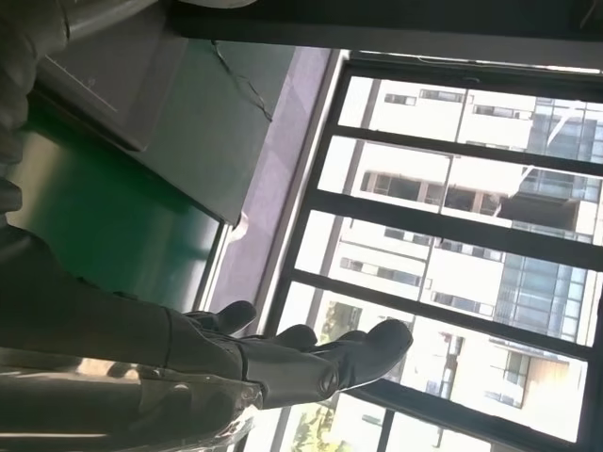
How far away does point <401, 25> sit from the point where this was shot? Reply in plain English.
Answer:
In camera coordinates, point <401, 25> has a depth of 325 mm.
Please report the distance between the lens and point <401, 23>. Reply in plain English.
Answer:
The picture puts point <401, 23> at a depth of 325 mm.
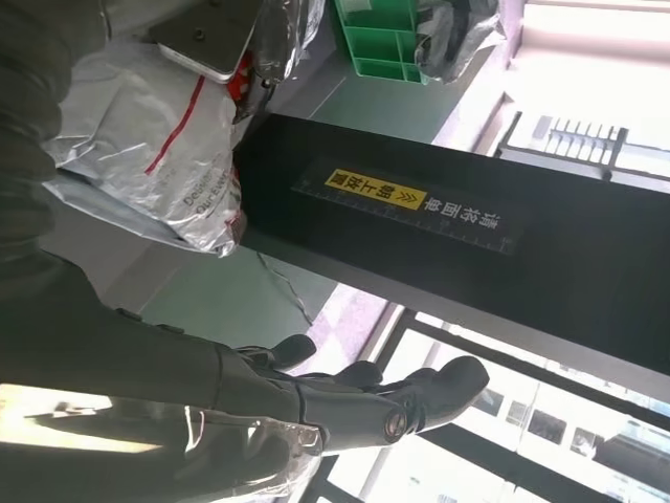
How far away does point <601, 227> sit from the point where this was shot? Reply in plain English.
Answer:
In camera coordinates, point <601, 227> has a depth of 241 mm.
Please report the distance between the lens and point <652, 270>. Reply in plain English.
Answer:
The picture puts point <652, 270> at a depth of 222 mm.
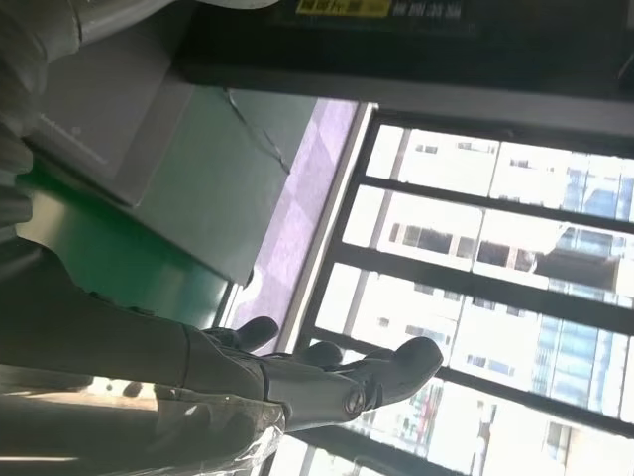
How far away does point <514, 47> sit from the point where this was shot? Reply in plain English.
Answer:
In camera coordinates, point <514, 47> has a depth of 284 mm.
Please report the distance between the lens and point <499, 72>. Reply in plain English.
Answer:
The picture puts point <499, 72> at a depth of 285 mm.
